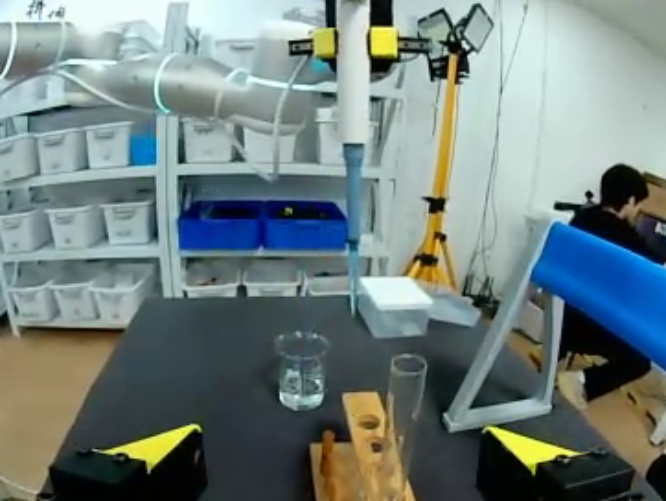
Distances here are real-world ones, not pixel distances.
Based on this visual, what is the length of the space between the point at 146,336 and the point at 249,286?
1492 mm

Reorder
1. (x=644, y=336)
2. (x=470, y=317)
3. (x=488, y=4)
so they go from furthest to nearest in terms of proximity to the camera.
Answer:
1. (x=488, y=4)
2. (x=470, y=317)
3. (x=644, y=336)

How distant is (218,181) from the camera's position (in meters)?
2.348

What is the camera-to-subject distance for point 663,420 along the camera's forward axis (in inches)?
46.98

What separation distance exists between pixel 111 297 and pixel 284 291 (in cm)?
96.1

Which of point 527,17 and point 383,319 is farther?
point 527,17

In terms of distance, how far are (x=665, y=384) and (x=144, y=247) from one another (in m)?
3.210

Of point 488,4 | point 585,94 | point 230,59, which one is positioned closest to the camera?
point 230,59

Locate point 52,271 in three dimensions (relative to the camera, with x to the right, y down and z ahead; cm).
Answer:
(-178.6, 7.6, 200.3)

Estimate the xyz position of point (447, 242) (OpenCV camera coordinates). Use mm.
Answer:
(807, -69, 2660)

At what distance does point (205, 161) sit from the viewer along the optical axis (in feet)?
6.044

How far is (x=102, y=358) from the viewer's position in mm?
1746

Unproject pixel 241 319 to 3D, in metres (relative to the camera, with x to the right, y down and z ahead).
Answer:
(-0.168, 0.124, 0.691)

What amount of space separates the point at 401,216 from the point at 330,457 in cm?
230.1

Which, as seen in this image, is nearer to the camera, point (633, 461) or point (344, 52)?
point (344, 52)

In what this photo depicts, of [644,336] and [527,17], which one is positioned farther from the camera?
[527,17]

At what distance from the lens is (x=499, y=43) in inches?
91.78

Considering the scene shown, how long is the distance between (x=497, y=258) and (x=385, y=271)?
1049 millimetres

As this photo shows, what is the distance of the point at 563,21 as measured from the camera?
7.646 feet

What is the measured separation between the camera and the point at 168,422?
40.9cm

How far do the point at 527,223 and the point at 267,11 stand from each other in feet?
7.673

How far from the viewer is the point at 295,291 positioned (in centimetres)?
212.7

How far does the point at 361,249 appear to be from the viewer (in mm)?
2067
